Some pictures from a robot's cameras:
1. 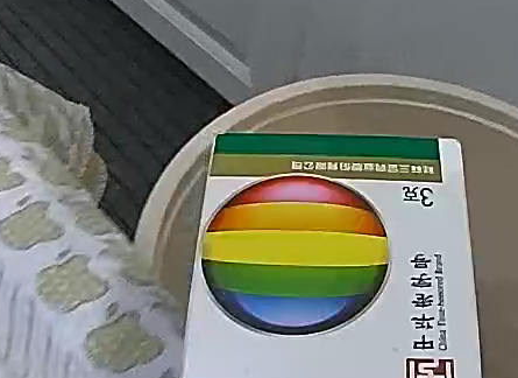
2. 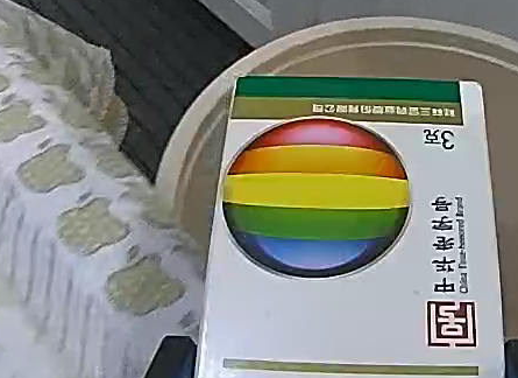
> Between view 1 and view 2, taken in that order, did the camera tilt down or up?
Down
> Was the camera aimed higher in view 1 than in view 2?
Yes
